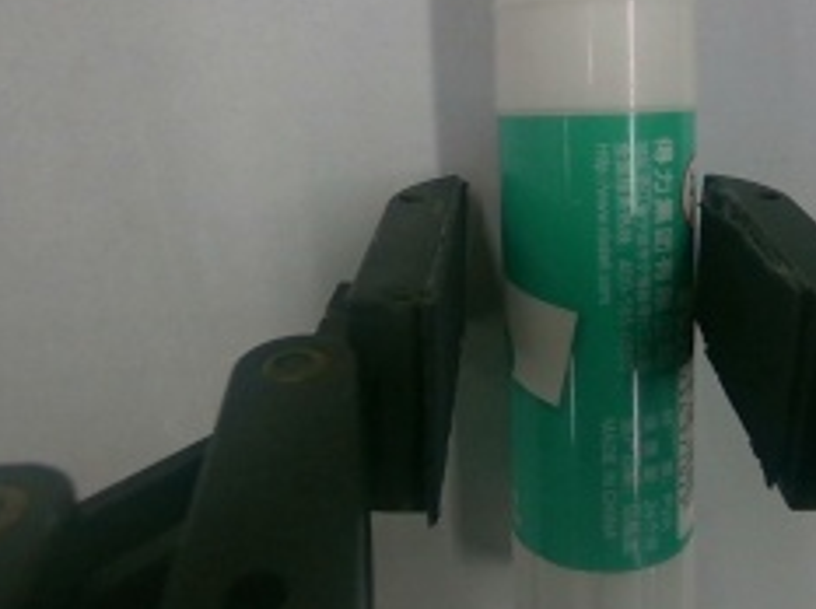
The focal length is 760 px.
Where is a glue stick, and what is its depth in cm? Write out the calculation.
Pixel: (593, 15)
Endpoints: (506, 254), (691, 249)
Span in pixels = sqrt((691 - 506)**2 + (254 - 249)**2) = 185 px
Real span ~ 2.0 cm
Distance from the camera = focal length * real span / span in pixels = 760 * 2.0 / 185 = 8.2 cm
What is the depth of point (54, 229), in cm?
10.1
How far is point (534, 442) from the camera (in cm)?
8.4
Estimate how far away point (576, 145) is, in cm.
7.7
